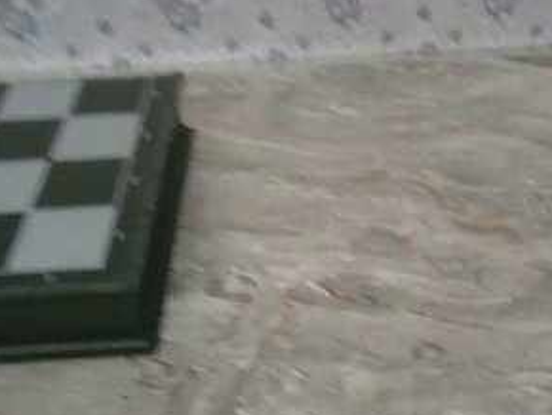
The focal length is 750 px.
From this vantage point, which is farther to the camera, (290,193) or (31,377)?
(290,193)

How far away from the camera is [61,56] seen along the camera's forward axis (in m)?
0.583

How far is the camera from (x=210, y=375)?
33.4cm

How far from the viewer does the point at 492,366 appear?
32.1 centimetres

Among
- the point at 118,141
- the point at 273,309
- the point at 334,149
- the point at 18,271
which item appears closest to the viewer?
the point at 18,271

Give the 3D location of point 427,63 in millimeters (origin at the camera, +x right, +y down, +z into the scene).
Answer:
(108, -102, 528)

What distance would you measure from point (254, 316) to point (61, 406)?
0.303 ft

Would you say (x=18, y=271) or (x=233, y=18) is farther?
(x=233, y=18)

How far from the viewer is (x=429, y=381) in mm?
318

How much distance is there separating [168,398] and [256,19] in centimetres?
32.4

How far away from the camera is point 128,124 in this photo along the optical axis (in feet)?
1.378

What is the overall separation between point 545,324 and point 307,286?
4.62 inches

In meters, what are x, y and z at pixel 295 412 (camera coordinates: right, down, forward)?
(0.009, 0.087, 0.314)

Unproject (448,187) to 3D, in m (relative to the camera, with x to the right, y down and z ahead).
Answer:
(0.099, -0.011, 0.420)

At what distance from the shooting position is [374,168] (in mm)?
440

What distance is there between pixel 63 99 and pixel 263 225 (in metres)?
0.136

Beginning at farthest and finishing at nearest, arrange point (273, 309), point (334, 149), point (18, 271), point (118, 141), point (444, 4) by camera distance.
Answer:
point (444, 4)
point (334, 149)
point (118, 141)
point (273, 309)
point (18, 271)

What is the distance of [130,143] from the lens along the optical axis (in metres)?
0.406

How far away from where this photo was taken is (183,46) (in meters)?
0.577

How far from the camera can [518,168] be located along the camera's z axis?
42.9 centimetres

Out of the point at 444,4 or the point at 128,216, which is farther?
the point at 444,4

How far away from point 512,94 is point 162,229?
0.255 metres

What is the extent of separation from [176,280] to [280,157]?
0.369 ft
